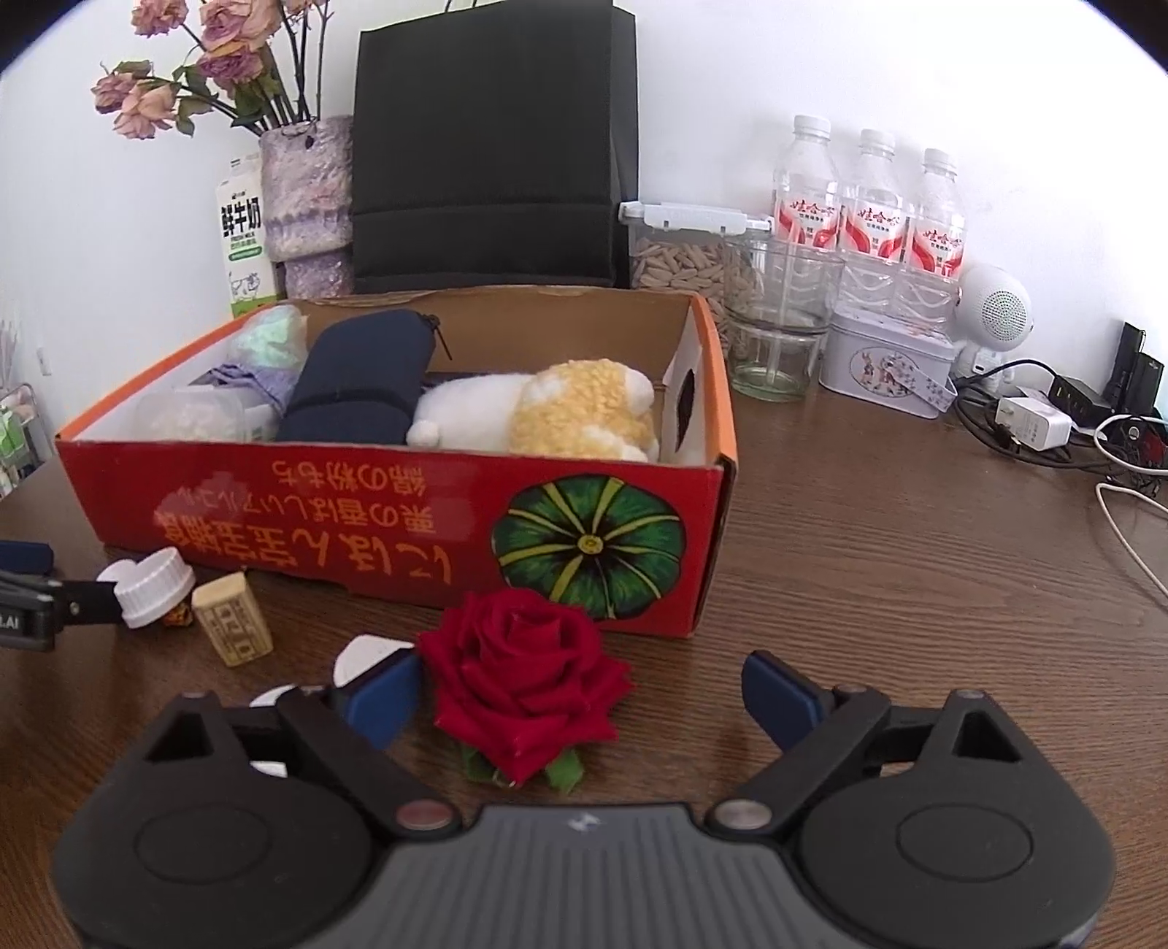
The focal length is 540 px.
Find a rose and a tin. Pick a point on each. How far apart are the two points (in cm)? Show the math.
Rose: at (523, 678), depth ≈ 12.5 cm
Tin: at (881, 366), depth ≈ 36.3 cm
Gap in the image plane ≈ 29.2 cm
Depth gap = 36.3 − 12.5 = 23.8 cm
Distance = √(gap in the image plane² + depth gap²) = √(29.2² + 23.8²) = 37.7 cm
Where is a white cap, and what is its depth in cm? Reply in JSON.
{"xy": [156, 586], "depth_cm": 17.2}
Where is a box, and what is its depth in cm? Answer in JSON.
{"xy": [365, 526], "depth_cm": 17.5}
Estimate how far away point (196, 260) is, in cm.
61.2
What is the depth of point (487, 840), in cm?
5.1
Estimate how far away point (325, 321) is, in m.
0.368
